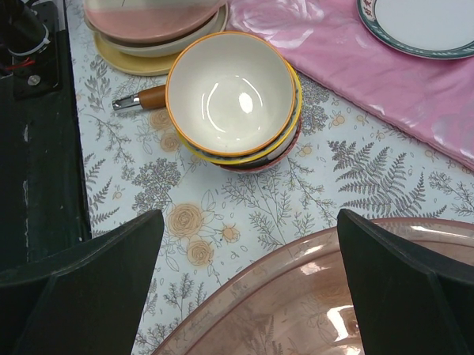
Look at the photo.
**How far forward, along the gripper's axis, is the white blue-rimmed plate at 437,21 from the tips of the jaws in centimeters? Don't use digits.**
thirty-five centimetres

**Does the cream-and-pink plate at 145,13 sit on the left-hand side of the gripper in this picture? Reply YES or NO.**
YES

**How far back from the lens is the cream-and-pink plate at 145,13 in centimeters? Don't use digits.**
forty-one centimetres

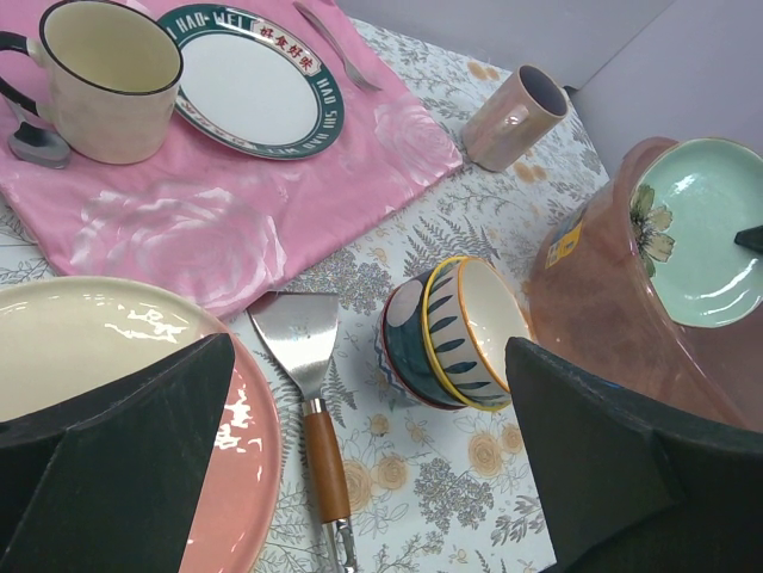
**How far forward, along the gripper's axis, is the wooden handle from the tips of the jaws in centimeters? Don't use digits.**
four centimetres

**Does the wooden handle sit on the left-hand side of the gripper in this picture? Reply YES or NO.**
YES

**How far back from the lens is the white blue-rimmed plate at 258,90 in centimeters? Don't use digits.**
forty-eight centimetres

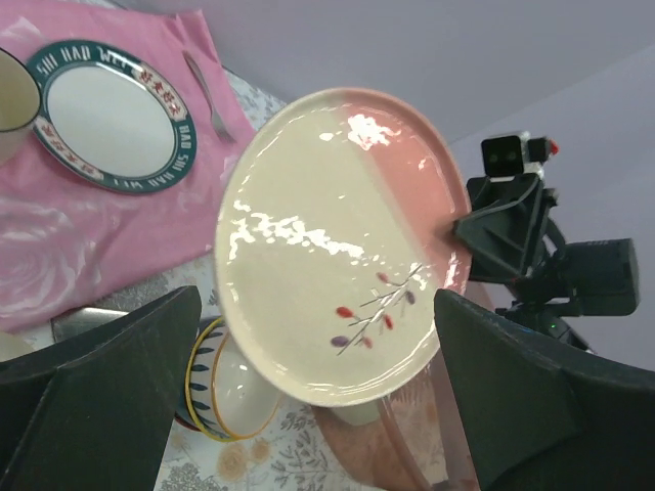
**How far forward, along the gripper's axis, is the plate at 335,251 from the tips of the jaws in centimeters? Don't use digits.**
eight centimetres

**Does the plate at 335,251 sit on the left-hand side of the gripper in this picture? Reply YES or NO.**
NO

